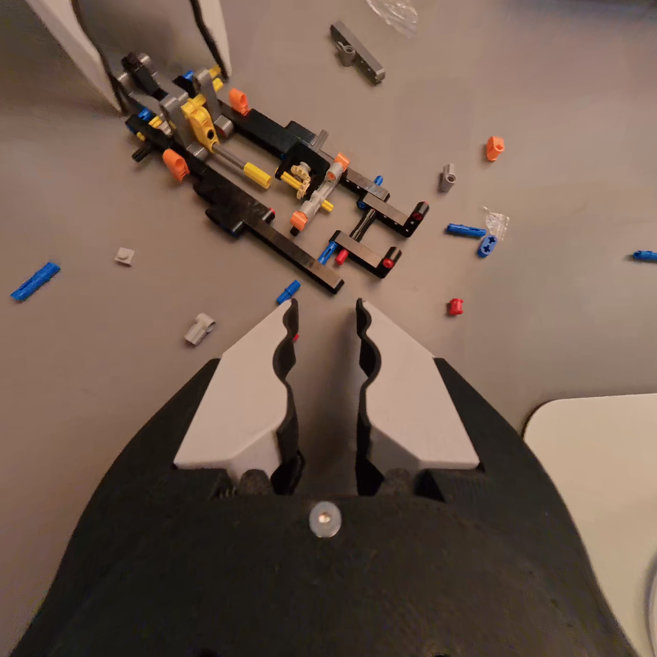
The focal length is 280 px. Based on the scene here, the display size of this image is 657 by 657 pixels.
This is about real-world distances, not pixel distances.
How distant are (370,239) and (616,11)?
12.86 inches

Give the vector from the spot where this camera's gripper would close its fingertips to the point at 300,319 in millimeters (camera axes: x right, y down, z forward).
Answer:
(-16, 10, 2)

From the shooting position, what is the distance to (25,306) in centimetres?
14.1

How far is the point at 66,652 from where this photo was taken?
0.036m

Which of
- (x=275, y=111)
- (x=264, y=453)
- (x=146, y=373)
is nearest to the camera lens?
(x=264, y=453)

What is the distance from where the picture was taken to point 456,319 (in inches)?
6.44

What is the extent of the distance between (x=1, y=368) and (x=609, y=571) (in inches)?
12.37

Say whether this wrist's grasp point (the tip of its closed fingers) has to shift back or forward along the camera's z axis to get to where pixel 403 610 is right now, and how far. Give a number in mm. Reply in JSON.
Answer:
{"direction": "back", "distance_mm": 113}

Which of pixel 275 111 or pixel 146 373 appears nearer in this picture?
pixel 146 373

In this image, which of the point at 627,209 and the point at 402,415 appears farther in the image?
the point at 627,209

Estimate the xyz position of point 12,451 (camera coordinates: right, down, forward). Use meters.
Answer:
(-0.145, 0.056, 0.126)

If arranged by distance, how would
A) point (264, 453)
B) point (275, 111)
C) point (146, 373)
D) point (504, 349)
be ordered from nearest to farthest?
point (264, 453), point (146, 373), point (504, 349), point (275, 111)

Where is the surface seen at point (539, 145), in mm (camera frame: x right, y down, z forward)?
(153, -132, 200)

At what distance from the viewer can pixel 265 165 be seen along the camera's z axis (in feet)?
0.573

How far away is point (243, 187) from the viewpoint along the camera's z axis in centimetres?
17.0

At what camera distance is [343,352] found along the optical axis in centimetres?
15.3

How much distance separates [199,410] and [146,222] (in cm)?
13.7

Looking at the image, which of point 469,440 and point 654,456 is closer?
point 469,440

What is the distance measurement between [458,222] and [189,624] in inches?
8.12

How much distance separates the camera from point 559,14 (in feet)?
0.767

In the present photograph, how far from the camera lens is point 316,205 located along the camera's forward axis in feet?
0.534

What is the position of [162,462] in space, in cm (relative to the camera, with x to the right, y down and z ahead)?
(-3.7, 3.0, 6.2)

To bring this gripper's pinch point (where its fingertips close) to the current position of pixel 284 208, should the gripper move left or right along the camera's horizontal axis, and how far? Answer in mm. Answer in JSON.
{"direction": "left", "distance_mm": 28}

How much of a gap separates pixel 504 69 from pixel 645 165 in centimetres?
12.7

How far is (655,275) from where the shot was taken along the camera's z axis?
7.22 inches

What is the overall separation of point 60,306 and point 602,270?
0.322 m

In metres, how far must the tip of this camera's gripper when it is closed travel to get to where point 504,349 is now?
0.107
